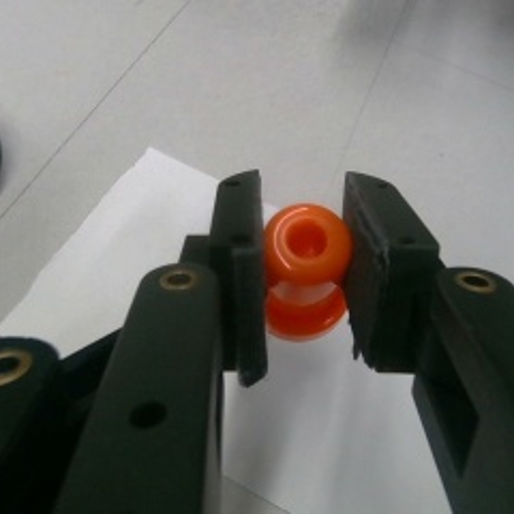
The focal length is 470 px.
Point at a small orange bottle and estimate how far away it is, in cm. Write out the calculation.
Location: (305, 232)
Opposite edges: (307, 204), (307, 339)
Size in pixels = 339 - 204 = 135 px
Physical size ≈ 3.0 cm
Depth = focal length × physical size / size in pixels = 470 × 3.0 / 135 = 10.4 cm
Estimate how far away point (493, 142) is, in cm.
19.4
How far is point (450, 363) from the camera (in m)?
0.07
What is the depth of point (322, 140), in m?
0.18
